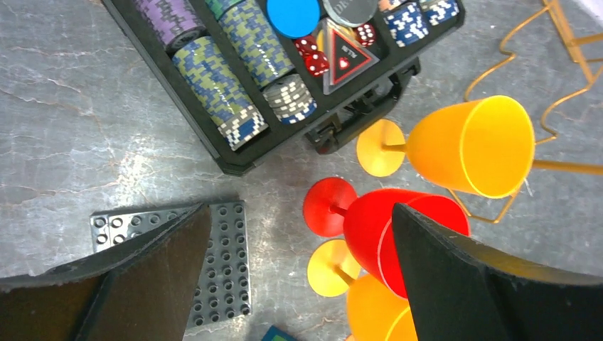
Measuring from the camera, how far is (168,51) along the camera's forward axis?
249 mm

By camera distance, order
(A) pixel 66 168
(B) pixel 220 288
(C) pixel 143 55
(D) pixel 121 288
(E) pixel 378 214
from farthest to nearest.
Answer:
(B) pixel 220 288
(A) pixel 66 168
(C) pixel 143 55
(E) pixel 378 214
(D) pixel 121 288

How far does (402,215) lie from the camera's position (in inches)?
5.20

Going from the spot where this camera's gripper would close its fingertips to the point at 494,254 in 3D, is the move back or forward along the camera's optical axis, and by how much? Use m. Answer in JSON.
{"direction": "back", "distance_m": 0.064}

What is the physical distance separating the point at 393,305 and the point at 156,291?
0.19 meters

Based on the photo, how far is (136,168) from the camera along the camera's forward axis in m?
0.30

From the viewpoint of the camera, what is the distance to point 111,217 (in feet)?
0.94

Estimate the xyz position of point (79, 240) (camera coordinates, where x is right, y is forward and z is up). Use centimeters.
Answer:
(-21.5, 28.8, -6.5)

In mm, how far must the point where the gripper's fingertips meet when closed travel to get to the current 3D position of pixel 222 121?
147

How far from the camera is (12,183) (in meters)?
0.27

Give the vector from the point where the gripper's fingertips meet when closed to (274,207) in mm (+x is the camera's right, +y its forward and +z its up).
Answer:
(-35, 206, -23)

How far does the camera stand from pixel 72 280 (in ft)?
0.20

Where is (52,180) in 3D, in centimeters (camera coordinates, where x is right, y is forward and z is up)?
(-23.2, 27.7, -0.8)

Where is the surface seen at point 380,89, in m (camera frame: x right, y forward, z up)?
(0.089, 0.367, 0.098)

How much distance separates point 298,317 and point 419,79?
348 millimetres

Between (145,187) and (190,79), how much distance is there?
0.404 ft

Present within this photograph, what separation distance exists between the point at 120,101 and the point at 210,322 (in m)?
0.24

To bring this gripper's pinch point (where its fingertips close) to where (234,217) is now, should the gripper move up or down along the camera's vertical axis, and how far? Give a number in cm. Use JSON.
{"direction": "down", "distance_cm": 2.9}

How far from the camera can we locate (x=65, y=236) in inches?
11.18

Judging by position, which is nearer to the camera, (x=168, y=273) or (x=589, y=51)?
(x=168, y=273)

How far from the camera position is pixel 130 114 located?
0.29m

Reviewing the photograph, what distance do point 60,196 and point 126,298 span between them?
0.893ft

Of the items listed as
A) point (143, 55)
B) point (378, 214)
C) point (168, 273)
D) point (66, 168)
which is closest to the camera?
point (168, 273)

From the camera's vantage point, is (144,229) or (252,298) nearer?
(144,229)

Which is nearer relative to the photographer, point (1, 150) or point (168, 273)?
point (168, 273)

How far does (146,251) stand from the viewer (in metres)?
0.09

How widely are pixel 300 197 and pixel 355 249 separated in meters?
0.13
